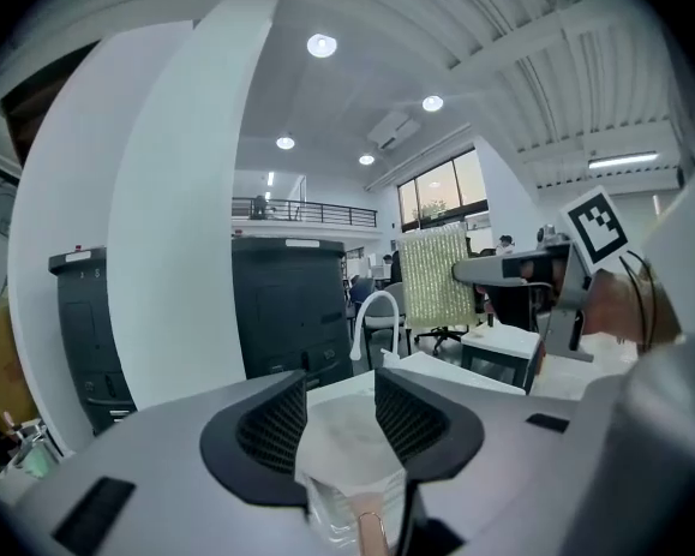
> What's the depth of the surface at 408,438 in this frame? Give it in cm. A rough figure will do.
Maybe 7 centimeters.
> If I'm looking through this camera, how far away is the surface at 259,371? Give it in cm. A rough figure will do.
55 centimeters, roughly.
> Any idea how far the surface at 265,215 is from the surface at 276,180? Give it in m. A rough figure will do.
Looks like 1.17 meters.
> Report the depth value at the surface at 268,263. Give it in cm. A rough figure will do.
57 centimeters, roughly.
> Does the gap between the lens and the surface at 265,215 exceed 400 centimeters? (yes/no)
Yes.
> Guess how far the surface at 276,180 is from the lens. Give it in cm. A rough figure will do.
I'd estimate 513 centimeters.
